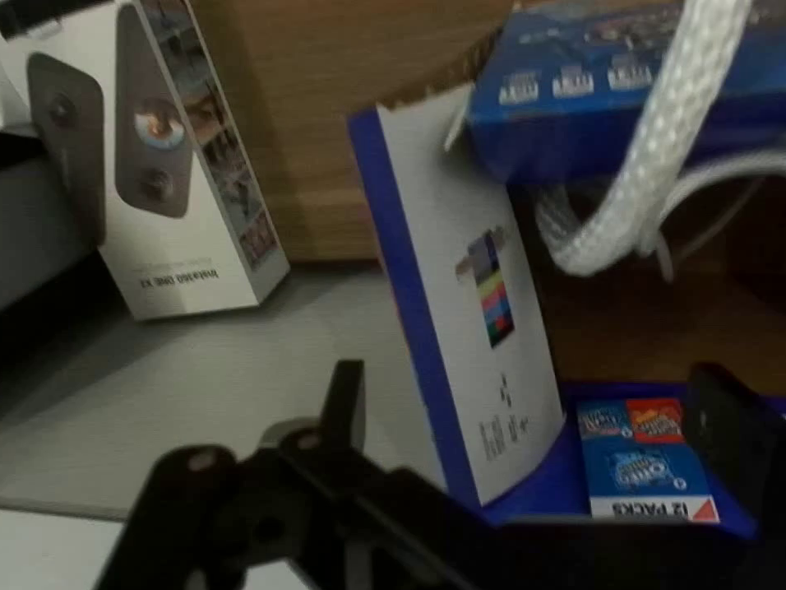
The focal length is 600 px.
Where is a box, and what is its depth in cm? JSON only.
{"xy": [94, 68], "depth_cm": 36.5}
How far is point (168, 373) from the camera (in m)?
0.396
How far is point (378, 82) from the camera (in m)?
0.389
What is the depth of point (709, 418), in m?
0.148
